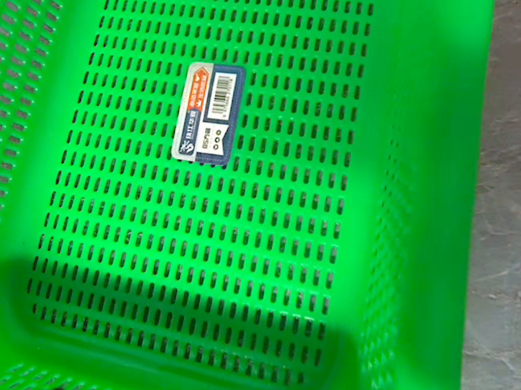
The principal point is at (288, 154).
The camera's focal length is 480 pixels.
### in camera coordinates (x right, y up, z forward), what is the position of the sticker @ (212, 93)? use meters.
(-0.043, 0.029, 0.279)

